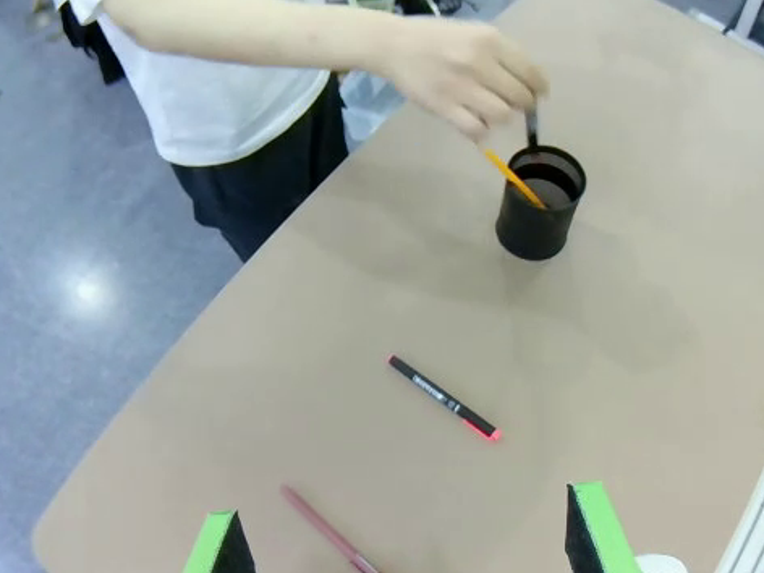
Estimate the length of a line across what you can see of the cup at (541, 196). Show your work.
Actual span ≈ 12.6 cm
Edge pixels: (529, 260), (552, 147)
Apparent span = √((552 - 529)² + (260 - 147)²) = 115 px
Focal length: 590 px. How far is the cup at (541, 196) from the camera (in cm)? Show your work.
Depth = focal length × actual span / apparent span = 590 × 12.6 / 115 = 64.6 cm
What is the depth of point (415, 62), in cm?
43.9
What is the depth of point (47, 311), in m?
1.73
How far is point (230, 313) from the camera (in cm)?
63.0
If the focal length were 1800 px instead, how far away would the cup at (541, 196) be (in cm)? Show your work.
Depth = focal length × actual span / apparent span = 1800 × 12.6 / 115 = 197.2 cm
